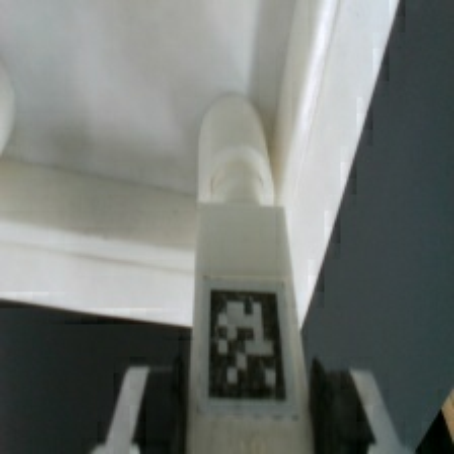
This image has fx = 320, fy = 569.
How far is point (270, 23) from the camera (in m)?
0.14
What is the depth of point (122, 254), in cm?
14.8
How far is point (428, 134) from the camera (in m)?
0.17
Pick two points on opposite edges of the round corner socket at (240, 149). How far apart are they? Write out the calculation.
True size ≈ 3.0 cm
Edge pixels: (199, 149), (266, 149)
Apparent size = 266 − 199 = 67 px
